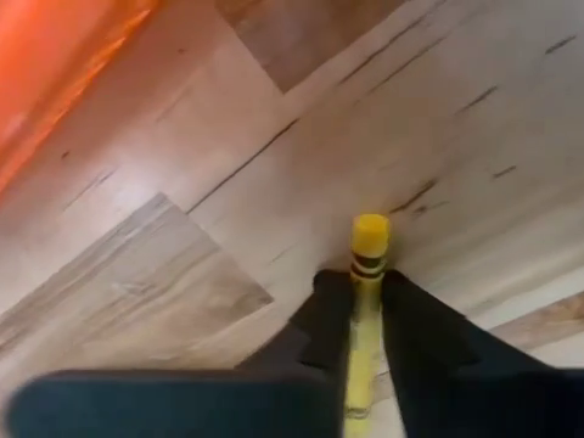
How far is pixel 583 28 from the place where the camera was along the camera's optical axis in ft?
0.195

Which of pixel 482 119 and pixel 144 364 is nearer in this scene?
pixel 482 119

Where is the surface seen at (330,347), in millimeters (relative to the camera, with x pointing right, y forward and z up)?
(6, 63, -21)

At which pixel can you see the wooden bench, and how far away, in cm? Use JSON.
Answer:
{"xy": [526, 134], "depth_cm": 6.8}

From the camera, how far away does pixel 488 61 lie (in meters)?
0.065

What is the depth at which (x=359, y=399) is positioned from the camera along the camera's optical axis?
0.383 ft

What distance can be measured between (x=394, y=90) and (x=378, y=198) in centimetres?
2.3

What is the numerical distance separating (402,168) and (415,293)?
0.028 m

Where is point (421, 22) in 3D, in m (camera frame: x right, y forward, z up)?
(0.022, 0.064, 0.033)

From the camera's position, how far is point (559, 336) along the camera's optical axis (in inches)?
3.63

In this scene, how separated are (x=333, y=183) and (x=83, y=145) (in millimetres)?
53

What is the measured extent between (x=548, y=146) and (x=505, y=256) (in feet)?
0.086

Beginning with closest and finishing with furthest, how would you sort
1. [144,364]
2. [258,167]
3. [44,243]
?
1. [258,167]
2. [44,243]
3. [144,364]

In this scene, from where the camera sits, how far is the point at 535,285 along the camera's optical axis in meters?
0.086

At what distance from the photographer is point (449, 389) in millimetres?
59

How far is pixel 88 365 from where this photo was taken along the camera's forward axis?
13.1 cm

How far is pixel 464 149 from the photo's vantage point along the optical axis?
72mm
